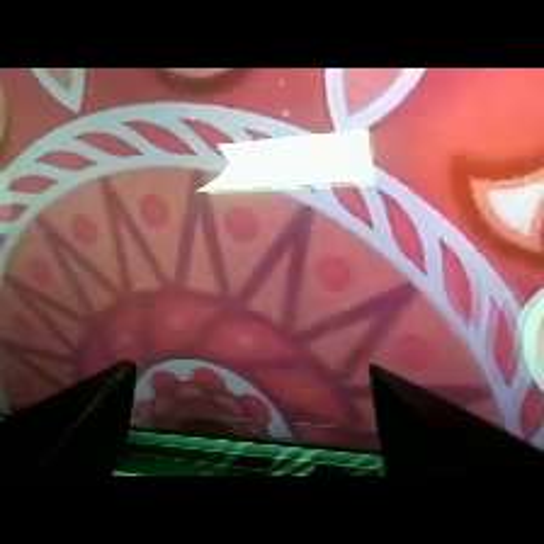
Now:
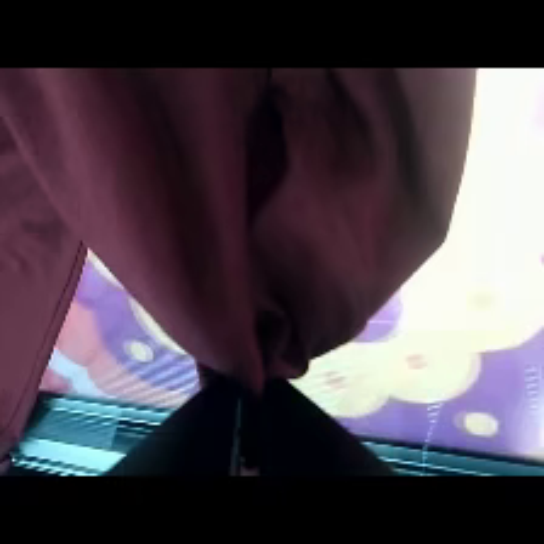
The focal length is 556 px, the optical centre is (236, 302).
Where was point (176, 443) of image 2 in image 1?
on the gripper
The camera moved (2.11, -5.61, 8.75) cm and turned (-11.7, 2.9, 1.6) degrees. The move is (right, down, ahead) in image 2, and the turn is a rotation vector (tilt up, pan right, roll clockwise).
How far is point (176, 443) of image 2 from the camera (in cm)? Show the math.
Match in image 1: it moves with the camera, so can't triangulate
Estimated depth ≈ 10.9 cm
